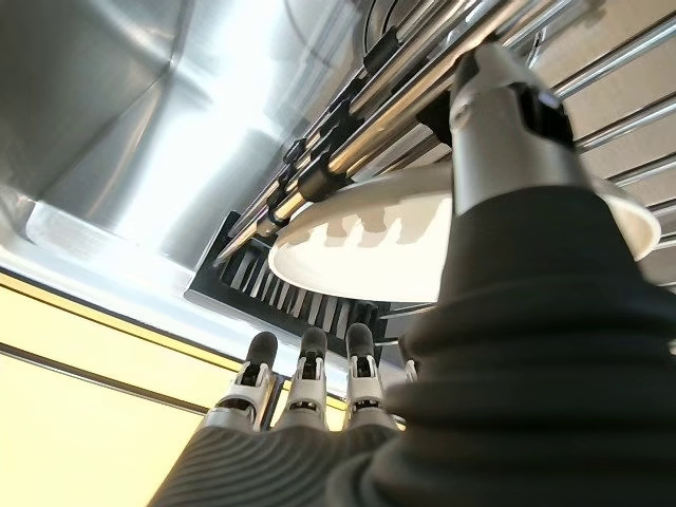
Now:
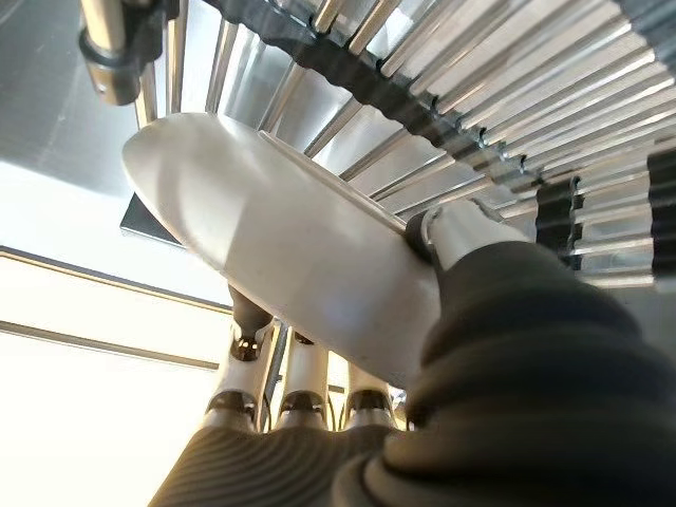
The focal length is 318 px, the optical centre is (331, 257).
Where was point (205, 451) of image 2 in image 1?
on the gripper
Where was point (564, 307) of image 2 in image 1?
on the gripper
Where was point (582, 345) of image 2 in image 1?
on the gripper
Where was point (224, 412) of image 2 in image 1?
on the gripper
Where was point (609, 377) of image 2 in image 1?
on the gripper
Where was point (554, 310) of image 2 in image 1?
on the gripper
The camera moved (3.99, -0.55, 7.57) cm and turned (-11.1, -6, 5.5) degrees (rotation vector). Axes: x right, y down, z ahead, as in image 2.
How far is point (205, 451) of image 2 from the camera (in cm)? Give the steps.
Match in image 1: it moves with the camera, so can't triangulate
Depth ≈ 7.2 cm
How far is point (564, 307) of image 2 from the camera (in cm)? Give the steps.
Match in image 1: it moves with the camera, so can't triangulate
Depth ≈ 4.8 cm
